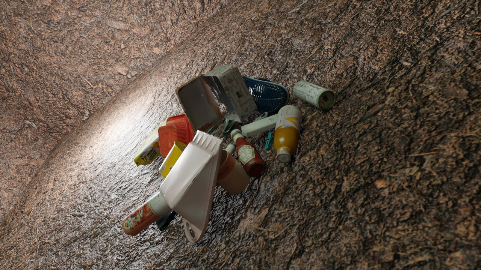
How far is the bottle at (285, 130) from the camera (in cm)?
93.3
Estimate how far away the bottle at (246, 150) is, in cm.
100.0
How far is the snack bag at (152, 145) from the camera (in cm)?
148.2
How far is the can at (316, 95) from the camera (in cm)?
99.6
